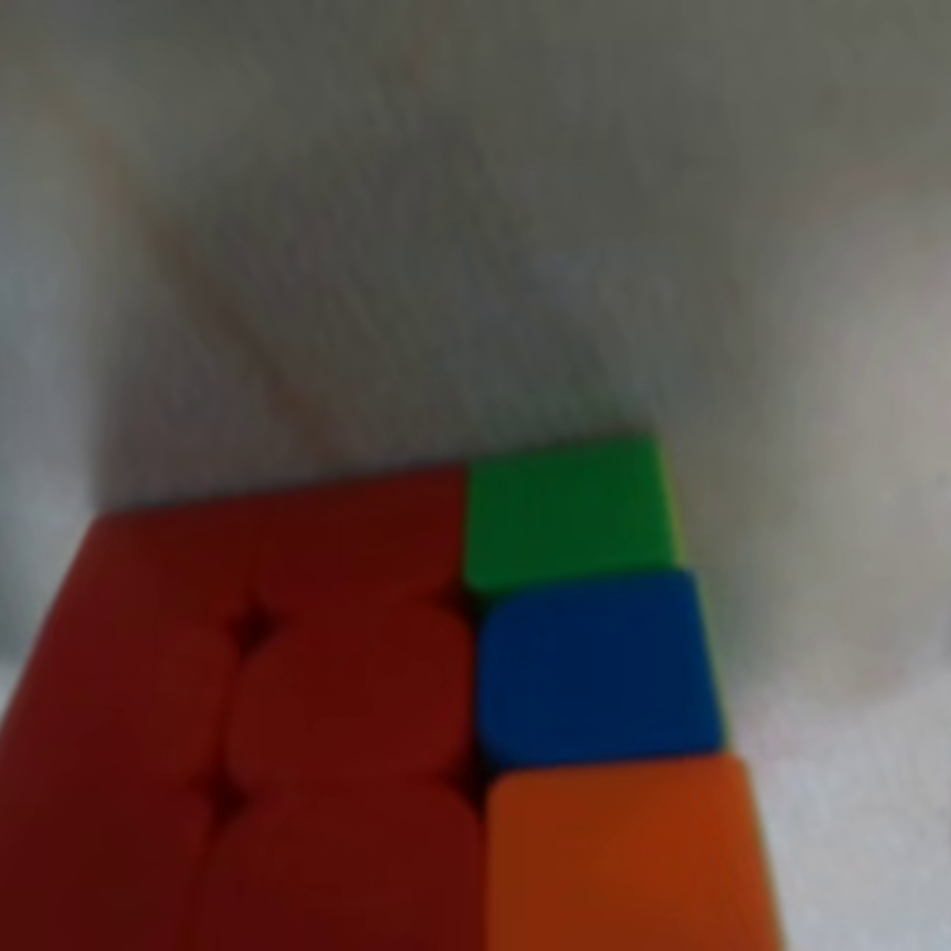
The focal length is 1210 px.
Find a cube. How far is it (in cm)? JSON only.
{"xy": [593, 668], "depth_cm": 9.3}
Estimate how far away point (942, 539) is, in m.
0.126
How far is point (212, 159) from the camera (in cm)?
9.8
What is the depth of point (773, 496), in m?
0.121
